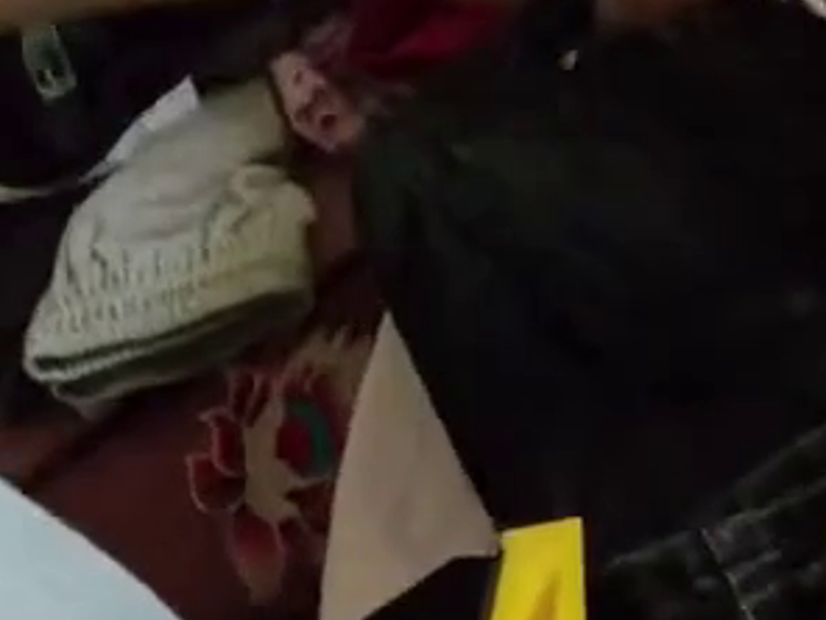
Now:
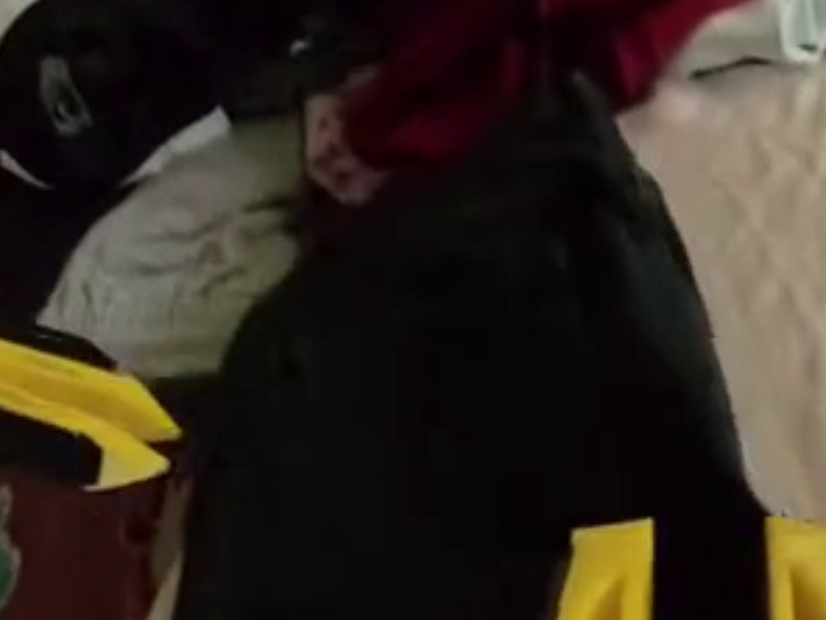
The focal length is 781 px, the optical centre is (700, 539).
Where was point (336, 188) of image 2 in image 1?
[321, 136]
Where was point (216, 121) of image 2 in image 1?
[183, 95]
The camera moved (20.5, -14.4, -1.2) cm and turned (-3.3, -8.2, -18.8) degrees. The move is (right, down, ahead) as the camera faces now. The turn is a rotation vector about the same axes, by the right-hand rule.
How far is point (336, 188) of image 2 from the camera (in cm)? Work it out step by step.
In image 1: (321, 136)
Lens distortion: too large to triangulate
Depth ≈ 56.4 cm
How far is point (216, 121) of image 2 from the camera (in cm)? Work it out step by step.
In image 1: (183, 95)
Lens distortion: too large to triangulate
Depth ≈ 53.7 cm
